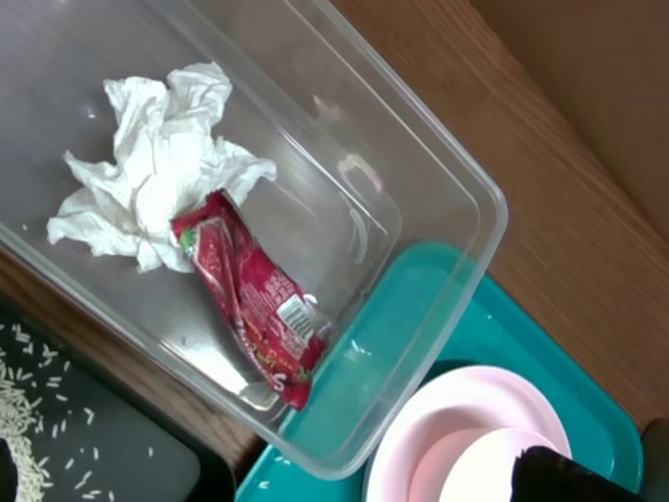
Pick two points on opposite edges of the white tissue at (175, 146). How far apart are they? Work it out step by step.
Real span ≈ 12.2 cm
Edges: (138, 264), (202, 65)
Apparent span = sqrt((202 - 138)^2 + (264 - 65)^2) = 209 px
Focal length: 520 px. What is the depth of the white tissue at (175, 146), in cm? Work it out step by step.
Depth = focal length * real span / apparent span = 520 * 12.2 / 209 = 30.4 cm
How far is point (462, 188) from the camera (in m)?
0.299
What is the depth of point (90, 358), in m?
0.305
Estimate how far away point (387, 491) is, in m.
0.355
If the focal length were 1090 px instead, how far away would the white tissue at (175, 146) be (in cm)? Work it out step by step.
Depth = focal length * real span / apparent span = 1090 * 12.2 / 209 = 63.6 cm
